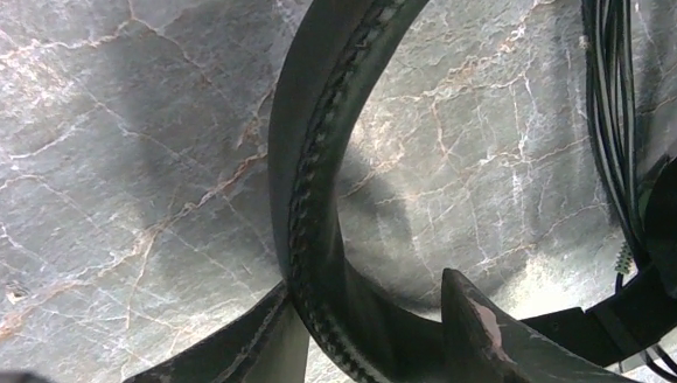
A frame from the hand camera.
Could you tell me how far apart the point at 0,270 and the point at 82,14 really are? A rough figure will do. Answer in a sentence.

My estimate is 6 cm.

Could you tell me how far apart the point at 2,34 and the point at 449,164 really are? A rough figure will do. Answer in a sentence.

My estimate is 11 cm.

Could you tell me how far apart the point at 535,294 and the point at 231,144 really are? A rough figure will do. Answer in a sentence.

My estimate is 13 cm.

Which is nearer to the camera, would you say: the point at 449,164 or the point at 231,144? Answer in a sentence.

It looks like the point at 231,144 is nearer.

The point at 2,34 is how far from the camera? A rough figure will do. Answer in a sentence.

That's 11 cm.

Give me the depth of the point at 0,270. A rough figure will do. Tell me briefly.

13 cm, roughly.

